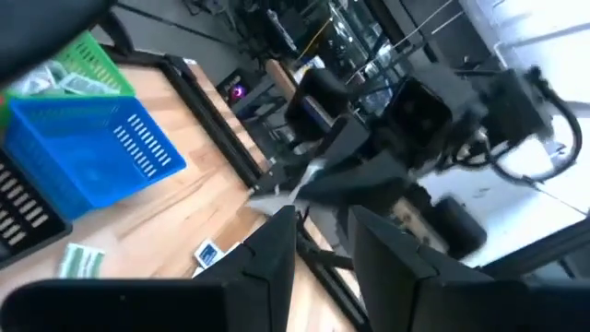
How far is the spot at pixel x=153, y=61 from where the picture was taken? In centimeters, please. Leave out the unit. 56.0
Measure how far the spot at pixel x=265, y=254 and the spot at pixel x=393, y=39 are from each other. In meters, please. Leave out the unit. 4.449
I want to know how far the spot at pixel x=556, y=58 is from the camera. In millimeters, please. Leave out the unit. 3067
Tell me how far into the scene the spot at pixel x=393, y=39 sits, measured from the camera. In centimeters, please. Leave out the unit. 395.3
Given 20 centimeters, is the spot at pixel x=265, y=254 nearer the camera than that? Yes
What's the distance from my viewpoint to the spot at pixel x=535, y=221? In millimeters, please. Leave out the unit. 3511
